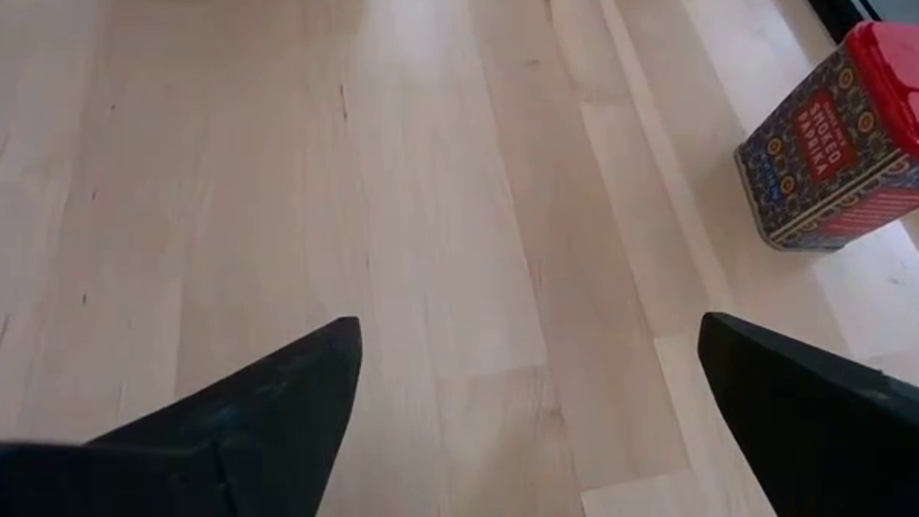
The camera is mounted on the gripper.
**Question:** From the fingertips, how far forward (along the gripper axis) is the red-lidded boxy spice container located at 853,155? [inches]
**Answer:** 4.1 in

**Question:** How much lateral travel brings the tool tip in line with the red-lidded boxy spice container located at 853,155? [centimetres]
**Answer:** Right: 13.8 cm

